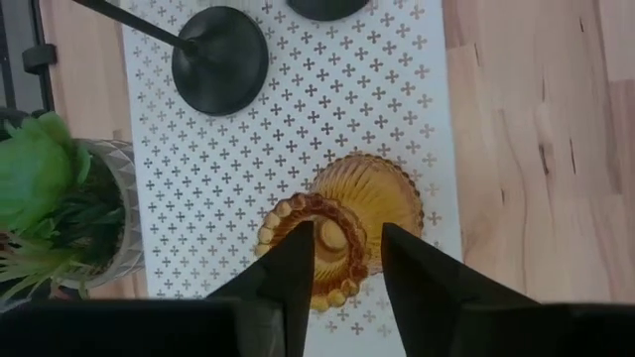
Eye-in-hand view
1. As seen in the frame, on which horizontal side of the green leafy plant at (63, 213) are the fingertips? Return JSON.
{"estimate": "right"}
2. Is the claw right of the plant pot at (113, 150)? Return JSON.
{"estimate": true}
